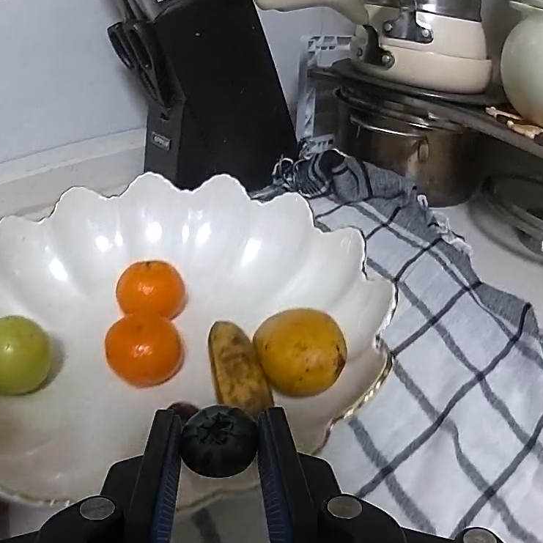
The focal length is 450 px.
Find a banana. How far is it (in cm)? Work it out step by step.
Pixel: (237, 378)
Endpoints: (212, 378), (259, 360)
Span in the image = √((259 - 212)² + (378 - 360)²) = 50 px
True span ≈ 2.8 cm
Depth = focal length · true span / span in the image = 450 · 2.8 / 50 = 25.2 cm
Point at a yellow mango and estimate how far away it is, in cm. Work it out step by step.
Pixel: (300, 350)
Endpoints: (262, 367), (344, 336)
Span in the image = √((344 - 262)² + (367 - 336)²) = 88 px
True span ≈ 4.7 cm
Depth = focal length · true span / span in the image = 450 · 4.7 / 88 = 24.0 cm
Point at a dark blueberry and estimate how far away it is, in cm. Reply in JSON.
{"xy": [218, 440], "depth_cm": 11.5}
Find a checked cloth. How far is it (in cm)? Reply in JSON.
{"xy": [504, 385], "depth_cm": 26.4}
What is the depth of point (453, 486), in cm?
21.3
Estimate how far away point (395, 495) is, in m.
0.21
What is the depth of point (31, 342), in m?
0.25
